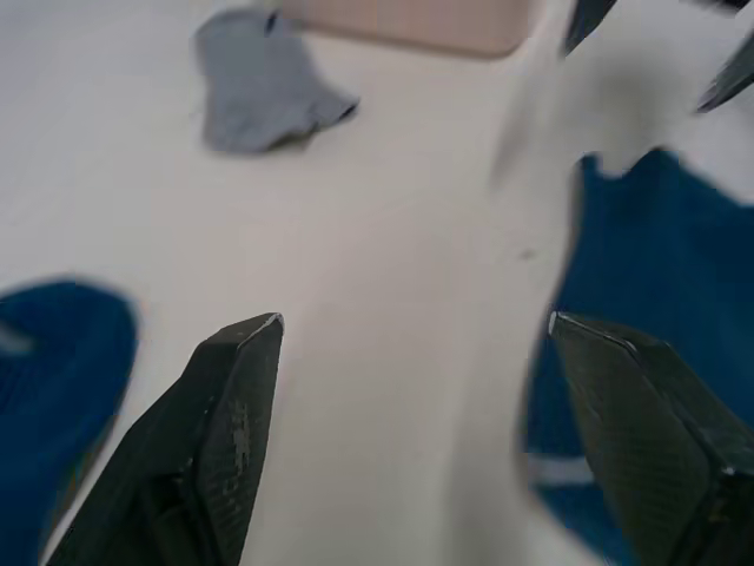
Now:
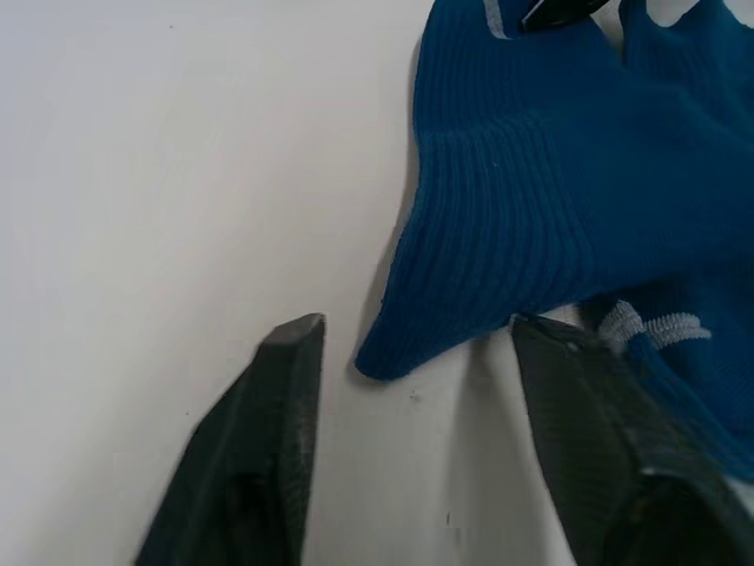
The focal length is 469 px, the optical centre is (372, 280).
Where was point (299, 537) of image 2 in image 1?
on the gripper
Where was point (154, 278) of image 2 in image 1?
hidden
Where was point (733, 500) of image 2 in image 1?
on the gripper
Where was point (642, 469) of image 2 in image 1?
on the gripper
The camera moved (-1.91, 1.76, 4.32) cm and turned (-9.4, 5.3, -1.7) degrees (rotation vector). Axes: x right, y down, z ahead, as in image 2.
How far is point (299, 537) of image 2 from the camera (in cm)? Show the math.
Match in image 1: it moves with the camera, so can't triangulate
Depth ≈ 6.9 cm
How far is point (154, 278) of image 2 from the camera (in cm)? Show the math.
Match in image 1: hidden, so can't triangulate
Depth ≈ 12.0 cm
